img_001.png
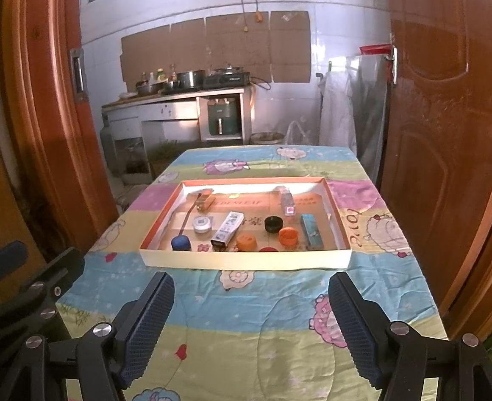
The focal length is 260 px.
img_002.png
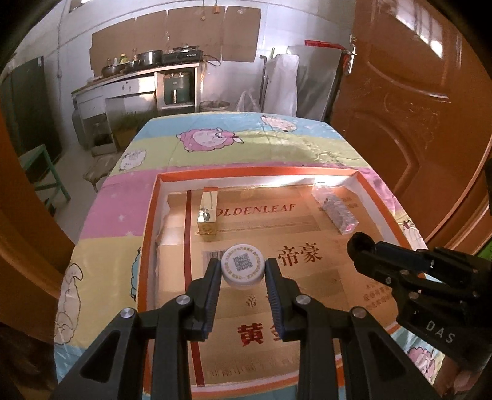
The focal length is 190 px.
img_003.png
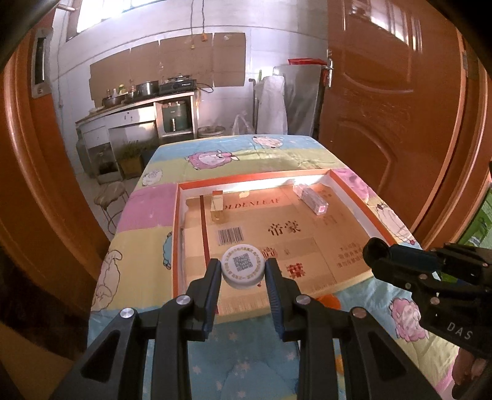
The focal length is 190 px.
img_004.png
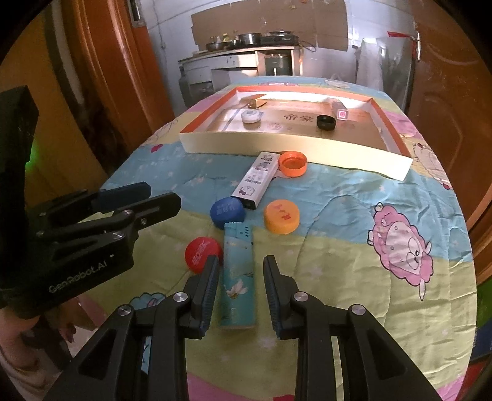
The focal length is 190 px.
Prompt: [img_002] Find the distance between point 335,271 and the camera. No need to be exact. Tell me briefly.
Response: 0.2 m.

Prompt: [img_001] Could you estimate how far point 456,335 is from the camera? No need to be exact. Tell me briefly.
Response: Roughly 0.5 m.

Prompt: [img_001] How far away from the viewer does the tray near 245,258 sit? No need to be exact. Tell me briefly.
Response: Depth: 0.3 m.

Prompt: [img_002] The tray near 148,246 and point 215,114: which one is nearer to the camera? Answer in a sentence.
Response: The tray near 148,246 is closest.

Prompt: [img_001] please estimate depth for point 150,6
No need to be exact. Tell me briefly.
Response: About 1.9 m.

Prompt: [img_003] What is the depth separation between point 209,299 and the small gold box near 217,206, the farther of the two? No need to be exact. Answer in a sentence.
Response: I'd say 0.2 m.

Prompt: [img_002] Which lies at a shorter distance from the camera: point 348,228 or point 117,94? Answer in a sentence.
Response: The nearer one is point 348,228.

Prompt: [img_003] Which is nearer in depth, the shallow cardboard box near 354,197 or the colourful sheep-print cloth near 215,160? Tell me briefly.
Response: Should be the shallow cardboard box.

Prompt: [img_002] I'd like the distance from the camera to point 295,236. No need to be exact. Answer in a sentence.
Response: Point 295,236 sits about 0.2 m away.

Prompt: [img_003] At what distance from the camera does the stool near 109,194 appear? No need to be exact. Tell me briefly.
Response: Looks like 1.0 m.

